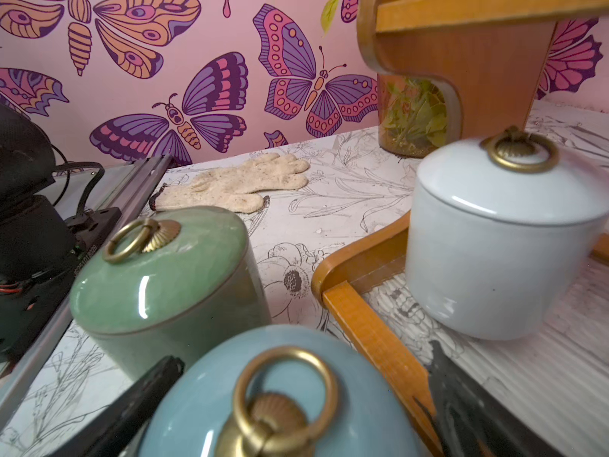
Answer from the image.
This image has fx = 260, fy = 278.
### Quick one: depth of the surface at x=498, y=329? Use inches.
Estimated at 5.1 inches.

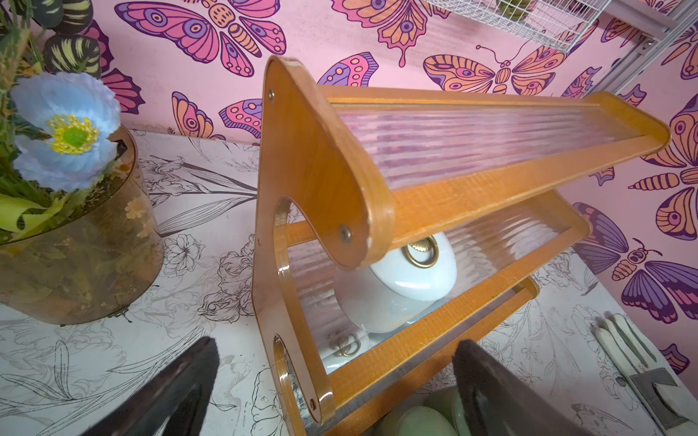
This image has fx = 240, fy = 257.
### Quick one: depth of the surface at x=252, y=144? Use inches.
Estimated at 21.9 inches.

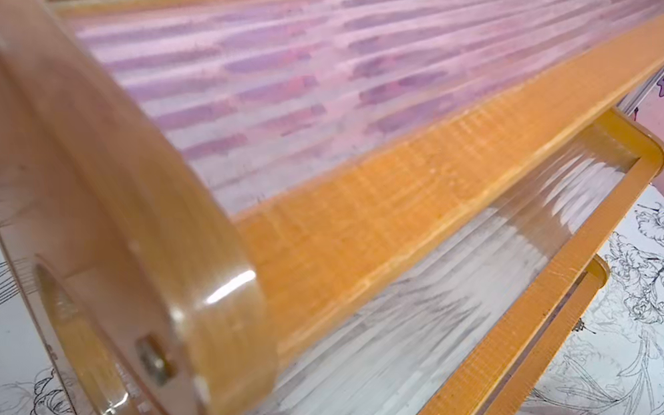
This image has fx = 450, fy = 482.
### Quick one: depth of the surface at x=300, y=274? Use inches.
Estimated at 3.2 inches.

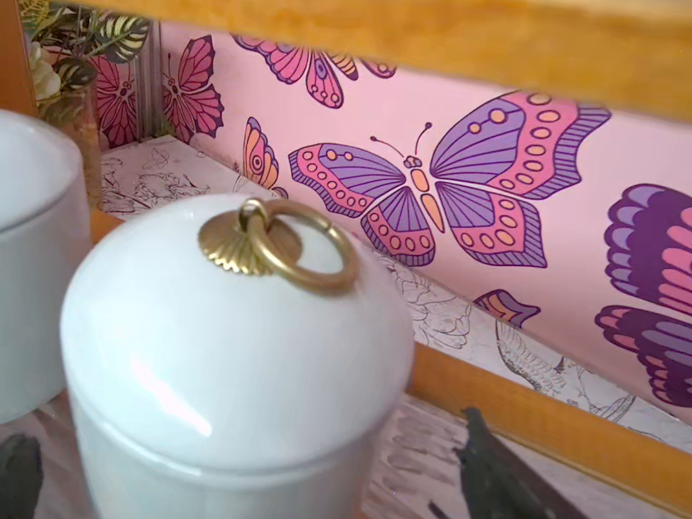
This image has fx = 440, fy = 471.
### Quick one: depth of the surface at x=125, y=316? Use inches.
Estimated at 3.0 inches.

